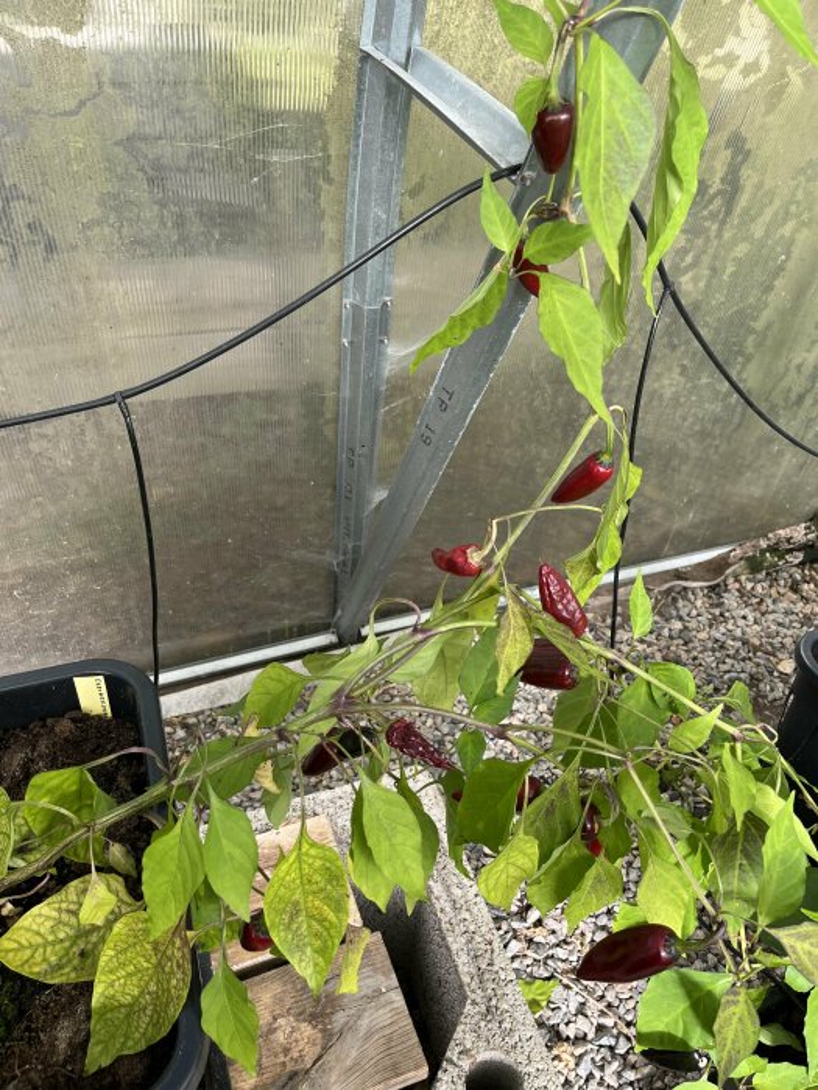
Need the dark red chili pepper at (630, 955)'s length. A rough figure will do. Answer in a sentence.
I'd guess 7 centimeters.
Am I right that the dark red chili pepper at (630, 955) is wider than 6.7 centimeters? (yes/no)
No
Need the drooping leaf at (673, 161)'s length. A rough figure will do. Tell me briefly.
14 centimeters, roughly.
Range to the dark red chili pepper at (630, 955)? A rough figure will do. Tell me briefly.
73 centimeters or so.
